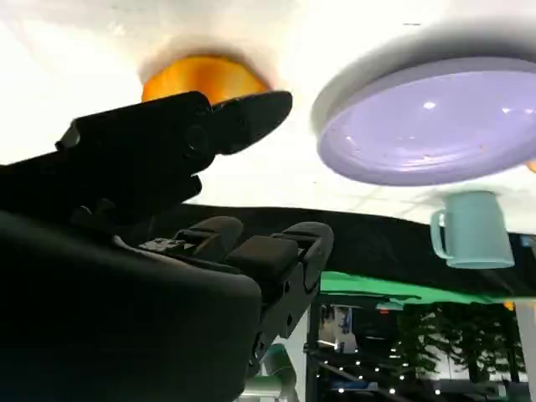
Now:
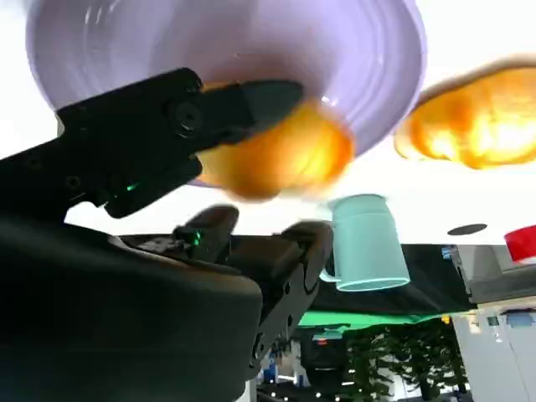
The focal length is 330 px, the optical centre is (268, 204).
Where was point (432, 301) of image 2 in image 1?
[507, 285]
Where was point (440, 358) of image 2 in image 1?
[494, 344]
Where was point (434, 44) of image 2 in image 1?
out of view
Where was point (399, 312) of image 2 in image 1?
[473, 292]
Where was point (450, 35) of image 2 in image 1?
out of view
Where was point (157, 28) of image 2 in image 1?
[394, 95]
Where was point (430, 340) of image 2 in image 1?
[485, 325]
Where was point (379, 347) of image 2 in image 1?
[429, 325]
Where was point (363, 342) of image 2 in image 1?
[414, 318]
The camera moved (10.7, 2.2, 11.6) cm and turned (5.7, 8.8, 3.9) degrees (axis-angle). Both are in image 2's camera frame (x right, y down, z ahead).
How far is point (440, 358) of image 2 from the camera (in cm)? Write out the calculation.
Same point in image 1: (494, 344)
Lens distortion: small
With the camera's turn undone = (494, 344) rotated by (-5.7, -8.8, -3.9) degrees = (443, 356)
Disparity in x = 443 - 440 = 3 px, too small to triangulate
Depth by eye ≈ 385.4 cm
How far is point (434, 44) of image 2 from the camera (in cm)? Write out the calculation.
Same point in image 1: out of view, so can't triangulate
Depth by eye ≈ 17.9 cm
